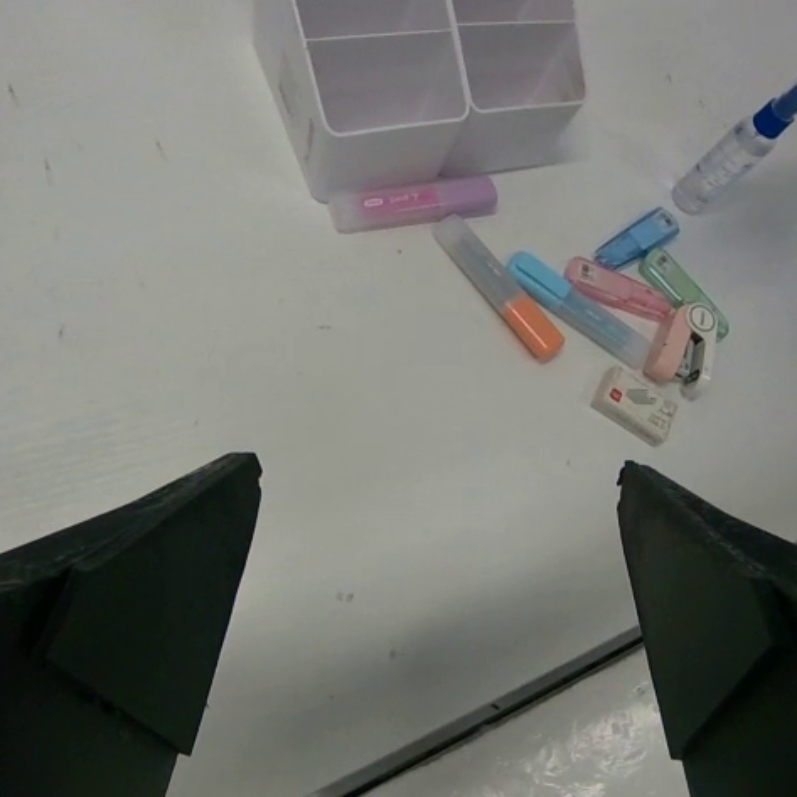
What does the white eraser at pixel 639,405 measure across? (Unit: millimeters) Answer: 32 mm
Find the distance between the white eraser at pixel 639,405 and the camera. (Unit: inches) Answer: 18 in
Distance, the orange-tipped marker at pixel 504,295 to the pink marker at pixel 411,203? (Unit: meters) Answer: 0.09 m
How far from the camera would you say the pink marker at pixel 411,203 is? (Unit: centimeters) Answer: 44 cm
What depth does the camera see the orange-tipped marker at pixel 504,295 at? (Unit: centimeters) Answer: 44 cm
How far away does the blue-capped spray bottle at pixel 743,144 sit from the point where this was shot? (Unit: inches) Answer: 19 in
